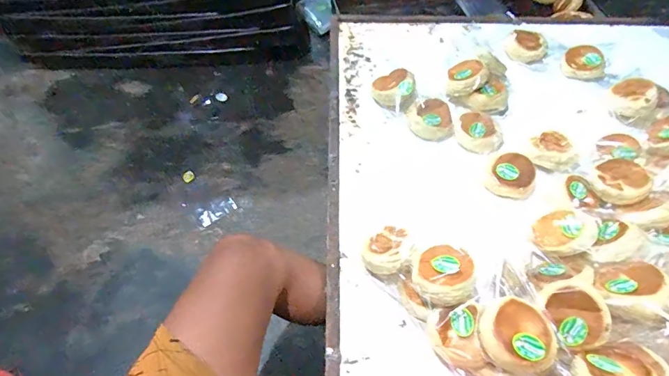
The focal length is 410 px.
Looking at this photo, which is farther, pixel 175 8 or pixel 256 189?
pixel 175 8

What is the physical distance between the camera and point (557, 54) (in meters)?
0.943

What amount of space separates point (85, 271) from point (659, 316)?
118.7cm

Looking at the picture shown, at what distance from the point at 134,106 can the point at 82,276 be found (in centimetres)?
60.8

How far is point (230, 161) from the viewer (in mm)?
1178

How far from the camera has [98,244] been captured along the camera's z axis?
108.8 cm

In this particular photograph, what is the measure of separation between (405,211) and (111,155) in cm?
96.6

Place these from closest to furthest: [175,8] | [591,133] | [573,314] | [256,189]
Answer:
[573,314] → [591,133] → [256,189] → [175,8]

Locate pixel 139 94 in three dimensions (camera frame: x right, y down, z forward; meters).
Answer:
(-0.655, -0.315, 1.369)

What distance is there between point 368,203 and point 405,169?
0.372 ft

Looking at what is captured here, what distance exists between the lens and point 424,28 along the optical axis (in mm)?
1037

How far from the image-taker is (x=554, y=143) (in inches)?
30.57

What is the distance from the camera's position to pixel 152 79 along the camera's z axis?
54.73 inches

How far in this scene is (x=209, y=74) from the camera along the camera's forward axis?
4.666 ft

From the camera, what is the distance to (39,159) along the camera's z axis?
134.2cm

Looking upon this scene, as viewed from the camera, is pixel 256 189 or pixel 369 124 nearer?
pixel 369 124

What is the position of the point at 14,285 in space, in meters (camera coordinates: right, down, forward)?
(-0.792, 0.242, 1.008)

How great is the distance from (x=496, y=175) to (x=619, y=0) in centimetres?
114.9

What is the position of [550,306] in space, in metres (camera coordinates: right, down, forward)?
(0.294, 0.162, 0.555)

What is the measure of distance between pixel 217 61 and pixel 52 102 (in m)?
0.550

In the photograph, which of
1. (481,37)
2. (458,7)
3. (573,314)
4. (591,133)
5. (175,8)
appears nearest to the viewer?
(573,314)

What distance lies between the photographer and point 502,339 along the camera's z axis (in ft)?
1.691
